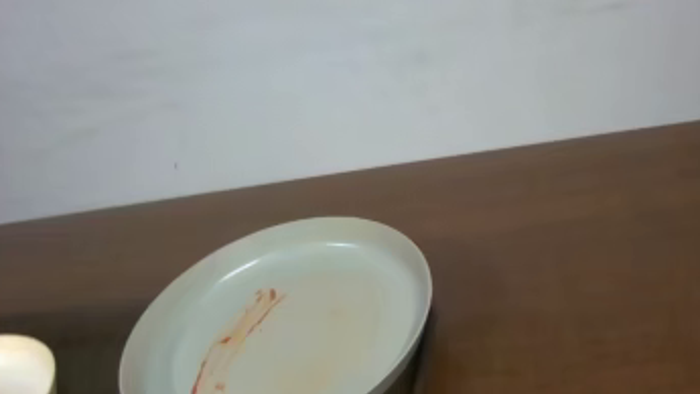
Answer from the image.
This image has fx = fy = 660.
depth separation the surface at (487, 374) to the surface at (283, 301)	93 millimetres
depth separation the surface at (122, 388) to the surface at (609, 86)	182 millimetres
camera-nearest of the surface at (362, 104) and the surface at (149, 291)	The surface at (149, 291)
the surface at (490, 171) z-depth	579 millimetres
